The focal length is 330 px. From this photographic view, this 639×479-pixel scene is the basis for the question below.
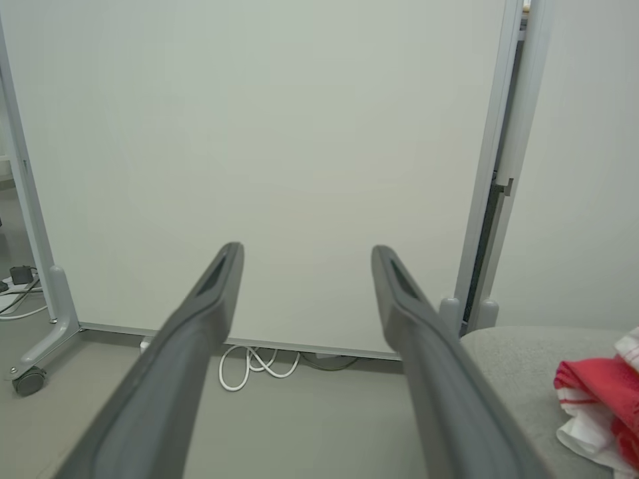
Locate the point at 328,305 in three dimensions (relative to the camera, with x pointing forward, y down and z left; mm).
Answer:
(757, 153, -19)

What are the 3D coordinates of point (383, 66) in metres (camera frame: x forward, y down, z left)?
(0.572, -0.306, -0.112)

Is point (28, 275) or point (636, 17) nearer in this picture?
point (636, 17)

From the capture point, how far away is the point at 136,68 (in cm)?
61.1

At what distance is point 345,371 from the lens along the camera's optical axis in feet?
2.744

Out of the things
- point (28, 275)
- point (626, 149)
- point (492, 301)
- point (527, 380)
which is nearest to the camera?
point (527, 380)

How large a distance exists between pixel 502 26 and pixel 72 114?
0.839 meters

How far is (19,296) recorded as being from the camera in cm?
106.1

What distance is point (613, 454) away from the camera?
0.246 metres

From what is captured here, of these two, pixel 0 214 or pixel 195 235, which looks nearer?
pixel 195 235

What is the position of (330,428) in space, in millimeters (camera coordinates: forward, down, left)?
(679, 396, -22)

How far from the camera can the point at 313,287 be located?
0.744 meters

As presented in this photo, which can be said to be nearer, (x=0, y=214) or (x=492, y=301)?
(x=492, y=301)

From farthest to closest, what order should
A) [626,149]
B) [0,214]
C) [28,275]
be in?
[0,214]
[28,275]
[626,149]

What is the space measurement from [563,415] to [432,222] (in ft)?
1.370

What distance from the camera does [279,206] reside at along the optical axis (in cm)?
68.3

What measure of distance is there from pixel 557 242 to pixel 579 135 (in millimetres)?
206

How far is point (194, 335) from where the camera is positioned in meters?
0.076

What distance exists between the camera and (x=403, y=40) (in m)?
0.554

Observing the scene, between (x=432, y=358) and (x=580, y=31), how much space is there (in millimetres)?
702

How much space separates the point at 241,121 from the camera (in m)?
0.629

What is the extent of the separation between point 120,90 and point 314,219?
18.44 inches

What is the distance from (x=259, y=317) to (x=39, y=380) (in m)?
0.536
